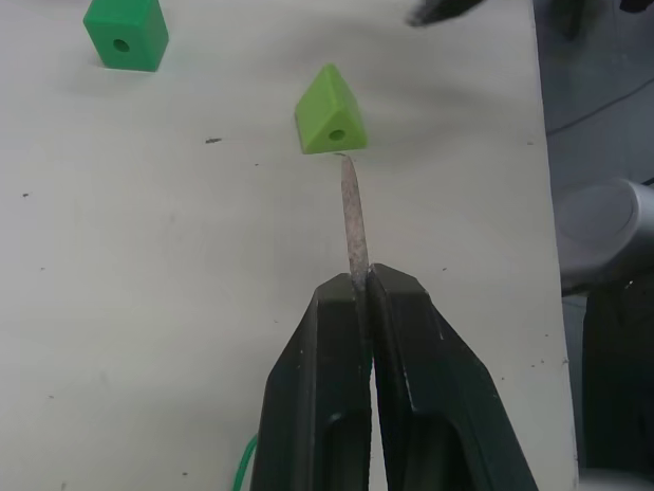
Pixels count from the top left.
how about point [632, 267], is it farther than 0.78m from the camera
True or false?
False
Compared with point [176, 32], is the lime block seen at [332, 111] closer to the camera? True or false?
True
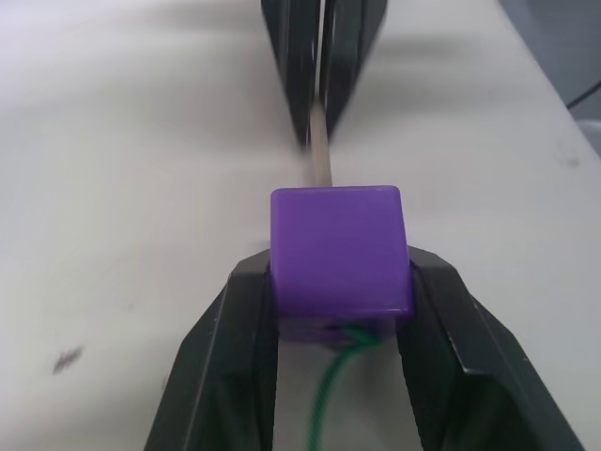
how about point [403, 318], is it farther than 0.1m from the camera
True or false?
False
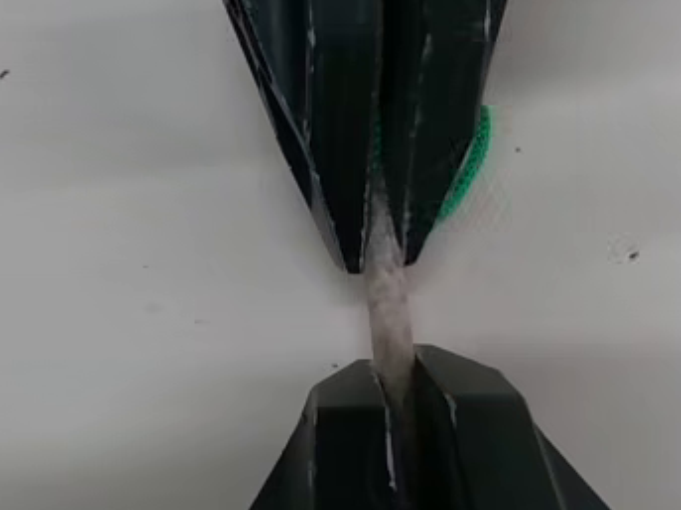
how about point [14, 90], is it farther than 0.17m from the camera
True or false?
False
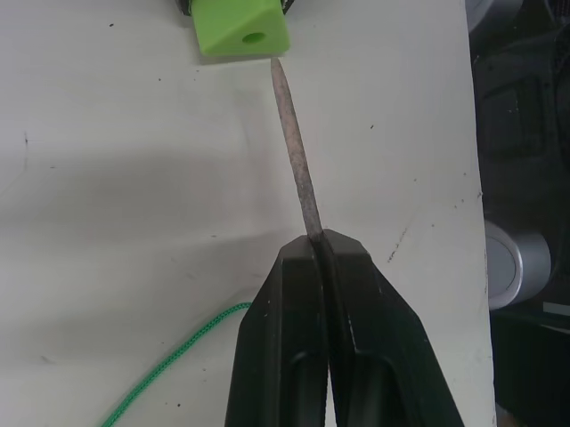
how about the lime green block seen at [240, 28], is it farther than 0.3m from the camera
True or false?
False
